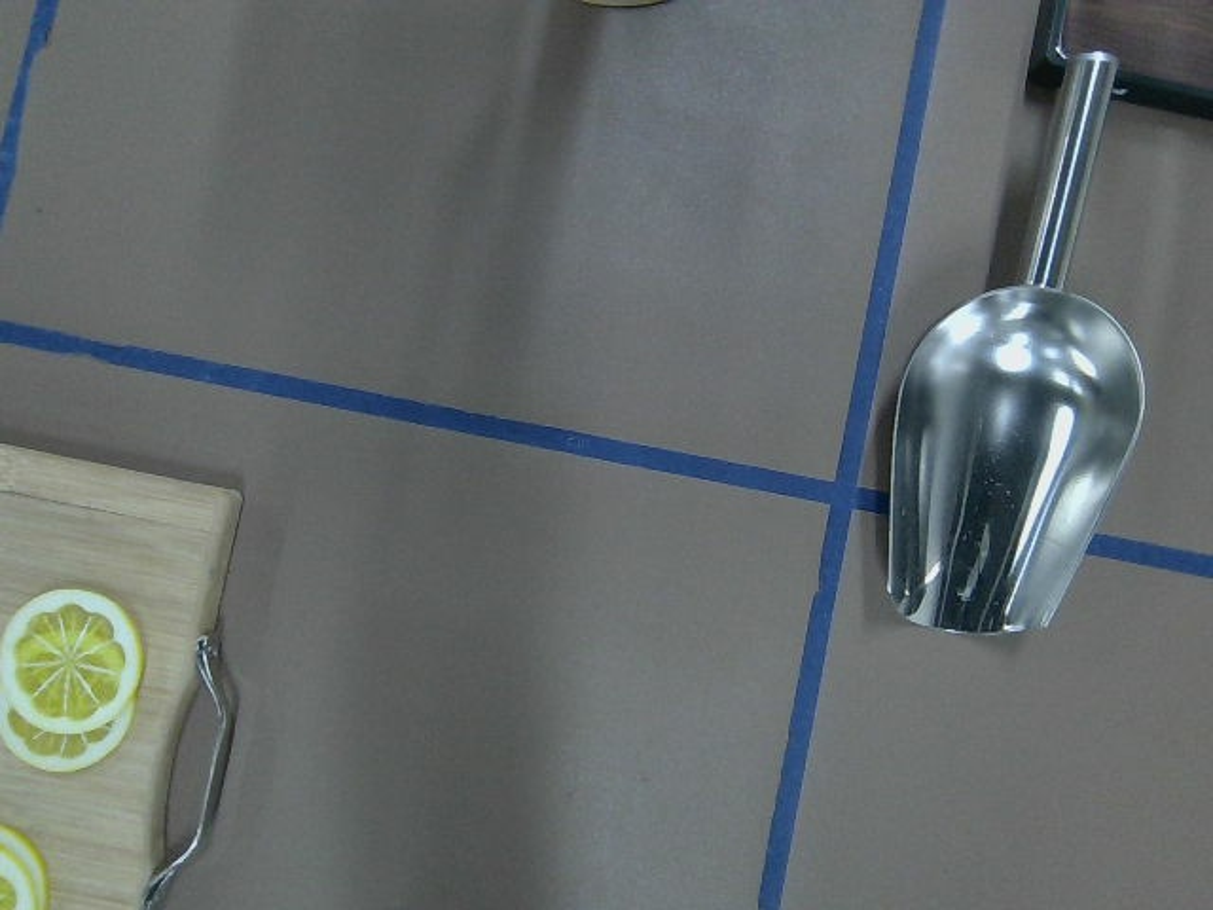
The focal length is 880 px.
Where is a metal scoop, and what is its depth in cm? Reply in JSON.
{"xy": [1020, 402], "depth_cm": 34.9}
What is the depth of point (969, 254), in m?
0.395
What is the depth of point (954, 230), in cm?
39.5
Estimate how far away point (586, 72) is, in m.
0.398
